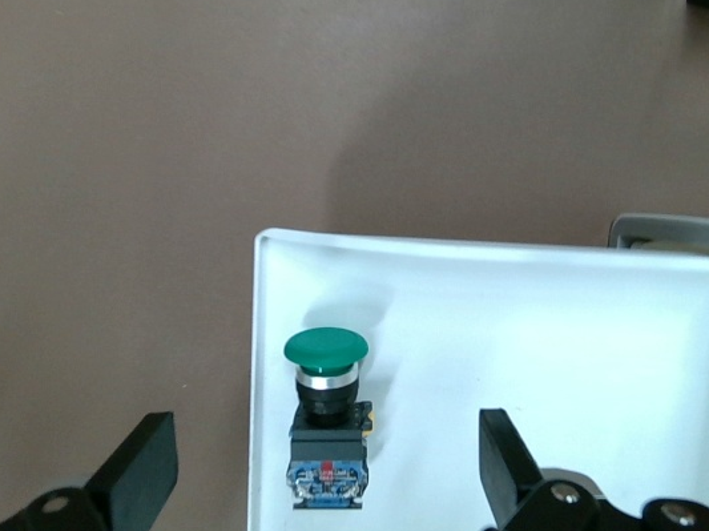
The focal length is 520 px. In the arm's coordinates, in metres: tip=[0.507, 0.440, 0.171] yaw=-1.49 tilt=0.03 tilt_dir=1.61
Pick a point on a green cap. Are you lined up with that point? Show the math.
Green cap: pixel (323, 350)
Going straight down, the gripper lands at: (340, 347)
Error right in the picture ≈ -0.007 m
Error up in the picture ≈ -0.001 m
Picture right, in the arm's axes = (cos(yaw), sin(yaw)) = (cos(-1.49), sin(-1.49)) = (0.081, -0.997)
Picture up, in the arm's axes = (-sin(yaw), cos(yaw)) = (0.997, 0.081)
Move = error right · picture right + error up · picture up = -0.007 · (0.081, -0.997) + (-0.001) · (0.997, 0.081) = (-0.002, 0.007) m
Target = tip + move = (0.507, 0.440) + (-0.002, 0.007) = (0.505, 0.447) m
Distance to move = √((-0.002)² + 0.007²) = 0.007 m
Lined up (within 0.02 m)? 0.007 < 0.02, so yes
